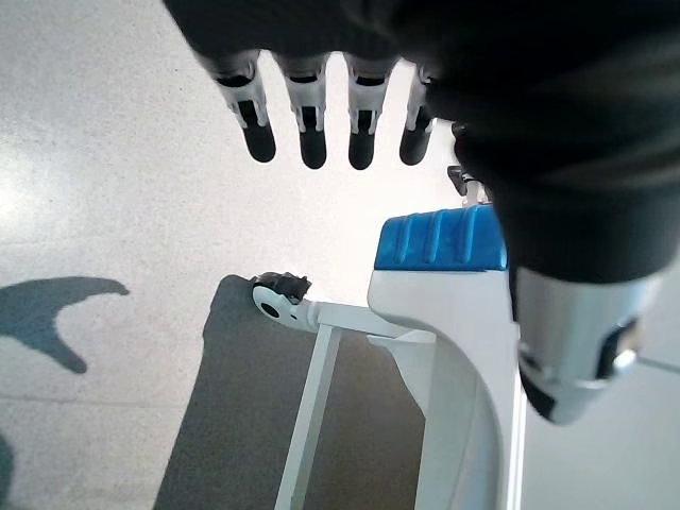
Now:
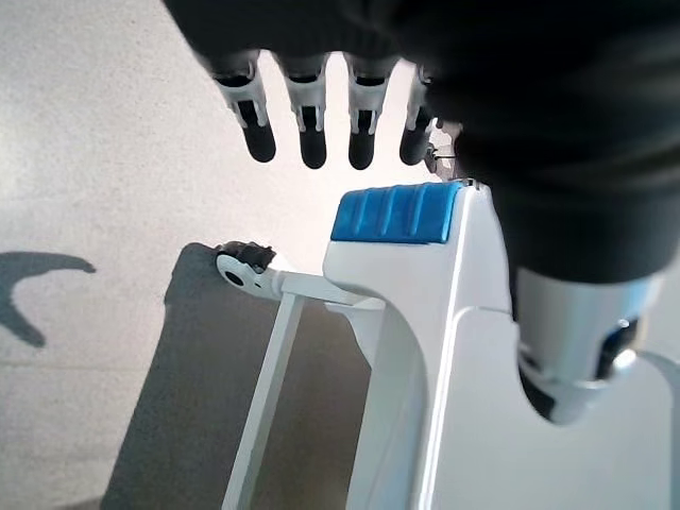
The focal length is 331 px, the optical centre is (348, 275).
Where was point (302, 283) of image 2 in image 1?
[339, 314]
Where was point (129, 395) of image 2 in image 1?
[167, 432]
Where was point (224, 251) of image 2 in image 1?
[260, 282]
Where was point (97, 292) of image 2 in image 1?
[140, 327]
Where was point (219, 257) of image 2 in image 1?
[255, 289]
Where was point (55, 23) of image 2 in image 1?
[107, 76]
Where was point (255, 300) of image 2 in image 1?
[291, 332]
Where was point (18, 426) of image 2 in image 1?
[60, 465]
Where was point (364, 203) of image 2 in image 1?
[409, 230]
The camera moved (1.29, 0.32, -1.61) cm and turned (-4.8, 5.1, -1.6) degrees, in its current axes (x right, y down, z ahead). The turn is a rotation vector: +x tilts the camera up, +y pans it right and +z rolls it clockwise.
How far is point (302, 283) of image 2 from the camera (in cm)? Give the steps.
Match in image 1: (339, 314)
Lens distortion: small
With the camera's turn undone = (339, 314) rotated by (4.8, -5.1, 1.6) degrees = (309, 286)
Parallax in x = 309 - 302 = 7 px, too small to triangulate
Estimated depth ≈ 51.9 cm
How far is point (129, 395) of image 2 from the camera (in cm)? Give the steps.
Match in image 1: (167, 432)
Lens distortion: small
With the camera's turn undone = (167, 432) rotated by (4.8, -5.1, 1.6) degrees = (130, 401)
Parallax in y = 401 - 395 = 6 px, too small to triangulate
Estimated depth ≈ 49.4 cm
